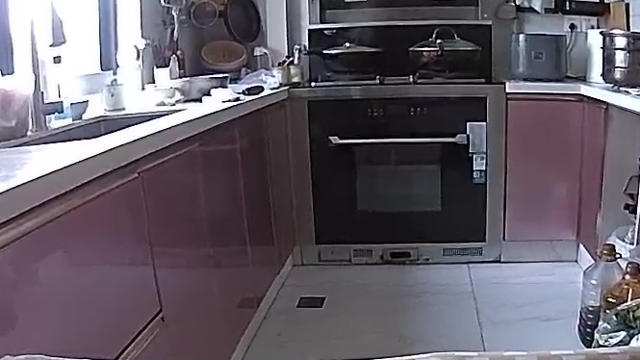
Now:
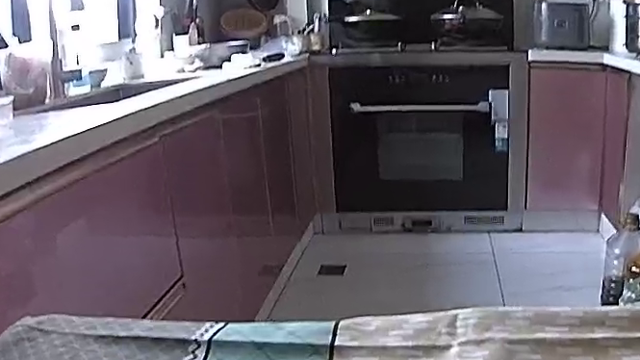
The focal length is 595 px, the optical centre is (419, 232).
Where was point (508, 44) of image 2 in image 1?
[486, 76]
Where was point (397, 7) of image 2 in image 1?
[376, 39]
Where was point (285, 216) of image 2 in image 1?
[264, 248]
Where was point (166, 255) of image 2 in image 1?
[146, 288]
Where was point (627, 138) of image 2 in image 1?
[603, 168]
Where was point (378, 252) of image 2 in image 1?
[357, 284]
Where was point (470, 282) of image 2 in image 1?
[447, 314]
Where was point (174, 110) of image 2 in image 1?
[154, 145]
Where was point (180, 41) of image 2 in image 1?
[161, 74]
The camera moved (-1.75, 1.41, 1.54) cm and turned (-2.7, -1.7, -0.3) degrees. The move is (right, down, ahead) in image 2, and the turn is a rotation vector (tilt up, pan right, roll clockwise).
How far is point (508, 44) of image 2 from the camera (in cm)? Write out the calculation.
Match in image 1: (486, 76)
Lens distortion: too large to triangulate
Depth by eye ≈ 252.8 cm
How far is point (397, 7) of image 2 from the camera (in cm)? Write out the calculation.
Match in image 1: (376, 39)
Lens distortion: too large to triangulate
Depth by eye ≈ 256.7 cm
